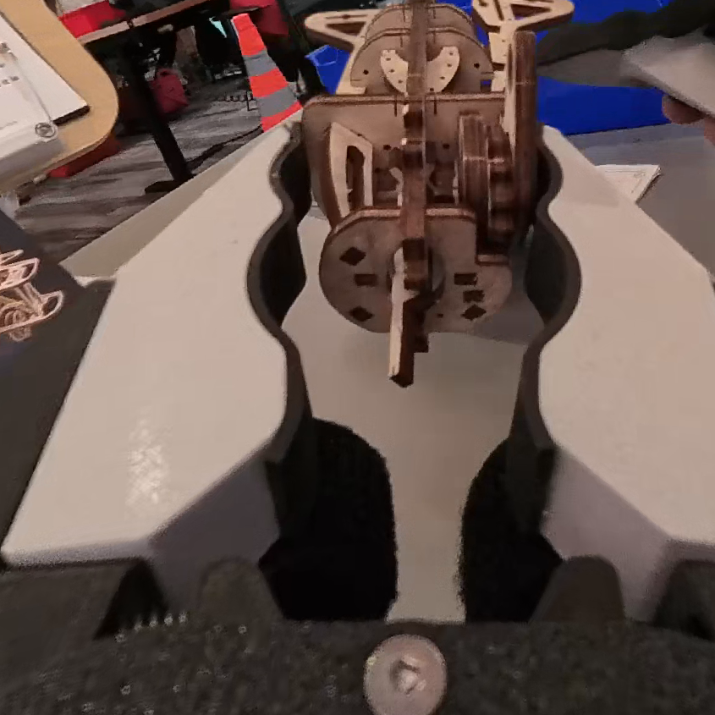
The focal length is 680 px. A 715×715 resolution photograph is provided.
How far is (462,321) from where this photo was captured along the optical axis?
0.13 m

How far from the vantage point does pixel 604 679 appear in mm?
55

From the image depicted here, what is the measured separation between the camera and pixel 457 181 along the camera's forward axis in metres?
0.12

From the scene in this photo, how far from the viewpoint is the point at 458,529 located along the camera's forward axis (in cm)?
24.0

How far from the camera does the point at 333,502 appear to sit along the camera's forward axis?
262mm

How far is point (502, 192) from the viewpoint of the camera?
4.52 inches

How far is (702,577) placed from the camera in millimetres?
64

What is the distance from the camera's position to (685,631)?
0.07 metres

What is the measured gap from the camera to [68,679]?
59mm
